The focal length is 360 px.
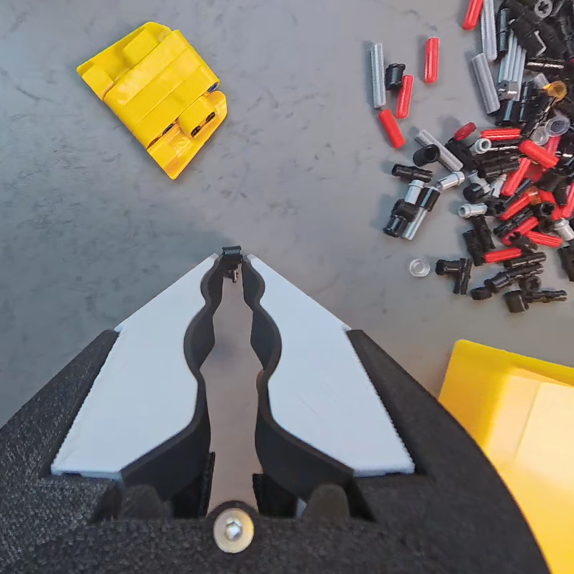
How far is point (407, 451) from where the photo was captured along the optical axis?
7.0cm

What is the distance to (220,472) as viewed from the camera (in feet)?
0.546

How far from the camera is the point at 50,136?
13.6 centimetres

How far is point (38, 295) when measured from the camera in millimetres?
141

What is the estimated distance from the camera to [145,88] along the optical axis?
0.135m

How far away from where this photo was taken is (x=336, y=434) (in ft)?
0.231

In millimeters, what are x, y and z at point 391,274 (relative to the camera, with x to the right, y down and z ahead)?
(45, -5, 171)

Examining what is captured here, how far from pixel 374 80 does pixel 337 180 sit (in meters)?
0.041

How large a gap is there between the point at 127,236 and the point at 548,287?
0.628 ft

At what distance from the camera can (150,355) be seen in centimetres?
8.3

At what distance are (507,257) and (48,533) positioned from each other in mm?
188

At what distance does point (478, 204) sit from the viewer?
6.78 inches

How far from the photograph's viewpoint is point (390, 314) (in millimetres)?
173

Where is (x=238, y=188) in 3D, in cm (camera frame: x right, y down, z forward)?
(-2.2, -4.2, 15.4)

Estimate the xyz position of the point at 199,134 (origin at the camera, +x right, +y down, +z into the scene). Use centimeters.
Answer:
(-3.6, -6.2, 14.5)
